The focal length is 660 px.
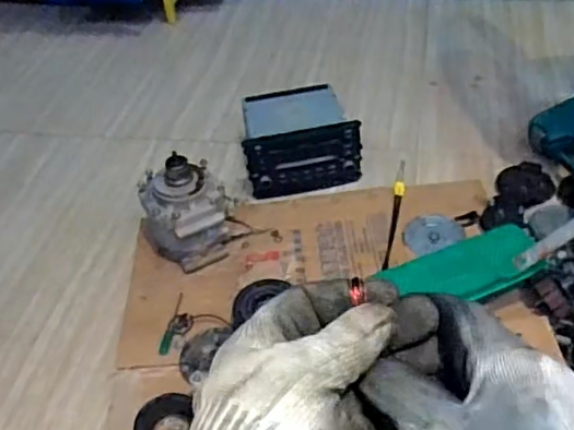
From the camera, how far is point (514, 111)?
136.2cm

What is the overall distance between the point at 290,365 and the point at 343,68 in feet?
4.584

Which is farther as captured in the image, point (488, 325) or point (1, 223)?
point (1, 223)

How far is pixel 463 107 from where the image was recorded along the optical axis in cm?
138.6

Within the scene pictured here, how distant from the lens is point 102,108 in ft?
5.199

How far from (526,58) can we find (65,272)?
1119 mm

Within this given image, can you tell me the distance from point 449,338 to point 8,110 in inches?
61.67

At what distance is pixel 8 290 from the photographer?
3.780 ft

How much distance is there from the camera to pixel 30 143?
1495mm

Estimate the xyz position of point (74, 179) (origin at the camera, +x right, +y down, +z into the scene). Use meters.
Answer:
(-0.434, -0.073, 1.365)

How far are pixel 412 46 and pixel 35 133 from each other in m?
0.927

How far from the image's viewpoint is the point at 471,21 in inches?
65.82

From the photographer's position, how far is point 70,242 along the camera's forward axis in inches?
47.77

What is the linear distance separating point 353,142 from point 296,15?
748mm

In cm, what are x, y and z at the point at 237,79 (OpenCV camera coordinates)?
(-12.0, -33.4, 161.5)

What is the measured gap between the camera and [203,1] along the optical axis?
1.954 meters

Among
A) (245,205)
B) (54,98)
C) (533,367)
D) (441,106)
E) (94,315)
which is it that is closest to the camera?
(533,367)

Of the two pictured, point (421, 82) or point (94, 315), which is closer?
point (94, 315)

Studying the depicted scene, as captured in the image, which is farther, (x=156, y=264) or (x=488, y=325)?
(x=156, y=264)

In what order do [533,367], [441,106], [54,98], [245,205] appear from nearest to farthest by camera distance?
[533,367] → [245,205] → [441,106] → [54,98]

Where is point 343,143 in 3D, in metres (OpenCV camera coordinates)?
(0.103, -0.130, 1.187)

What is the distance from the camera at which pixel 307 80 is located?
5.163ft

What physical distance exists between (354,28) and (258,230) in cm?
78.8
